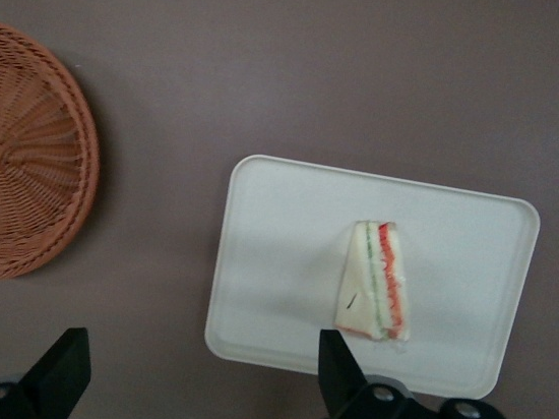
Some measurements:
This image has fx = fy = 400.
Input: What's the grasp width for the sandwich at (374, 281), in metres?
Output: Close to 0.076 m.
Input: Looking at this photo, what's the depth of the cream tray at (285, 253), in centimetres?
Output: It's about 50.1 cm away.
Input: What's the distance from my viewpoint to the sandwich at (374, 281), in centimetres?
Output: It's roughly 44.1 cm from the lens.
